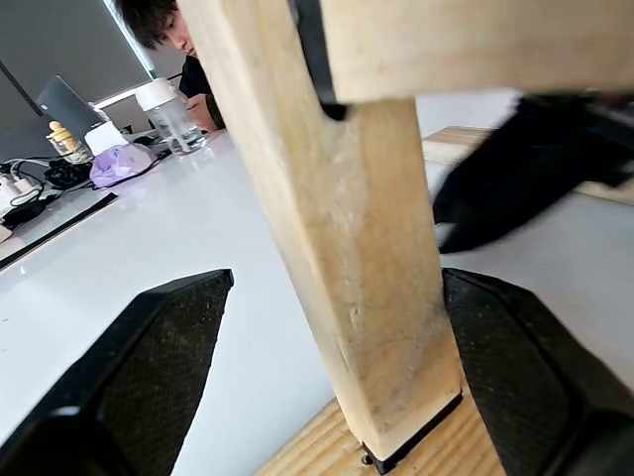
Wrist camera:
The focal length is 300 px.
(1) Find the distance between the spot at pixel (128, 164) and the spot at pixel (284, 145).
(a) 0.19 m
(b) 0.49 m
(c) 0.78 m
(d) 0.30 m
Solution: c
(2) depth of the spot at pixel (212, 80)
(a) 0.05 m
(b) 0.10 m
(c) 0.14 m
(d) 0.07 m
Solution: d
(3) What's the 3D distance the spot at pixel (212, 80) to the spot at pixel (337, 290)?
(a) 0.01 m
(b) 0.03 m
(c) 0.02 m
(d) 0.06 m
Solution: d
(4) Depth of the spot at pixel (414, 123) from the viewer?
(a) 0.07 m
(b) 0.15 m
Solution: a
